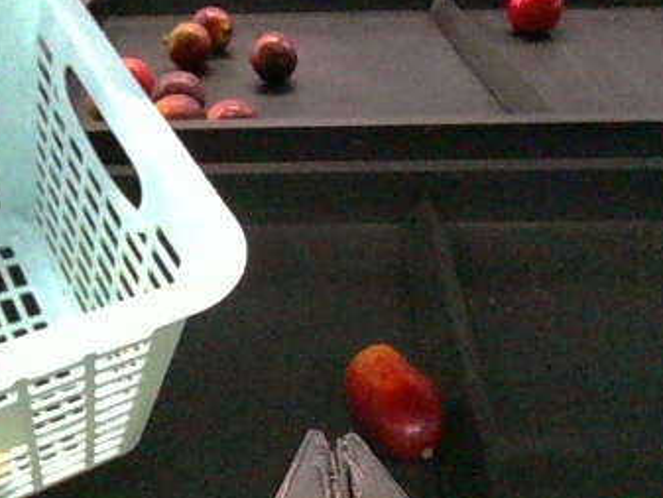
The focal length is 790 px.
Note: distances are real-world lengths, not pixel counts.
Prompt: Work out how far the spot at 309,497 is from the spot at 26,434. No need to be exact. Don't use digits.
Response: Twenty-nine centimetres.

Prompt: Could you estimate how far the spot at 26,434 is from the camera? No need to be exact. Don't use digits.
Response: Thirty-three centimetres.

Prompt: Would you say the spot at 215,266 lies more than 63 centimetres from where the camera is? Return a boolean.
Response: False

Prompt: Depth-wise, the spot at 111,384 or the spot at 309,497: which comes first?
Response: The spot at 309,497.

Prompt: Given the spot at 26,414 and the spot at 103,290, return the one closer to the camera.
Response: The spot at 26,414.

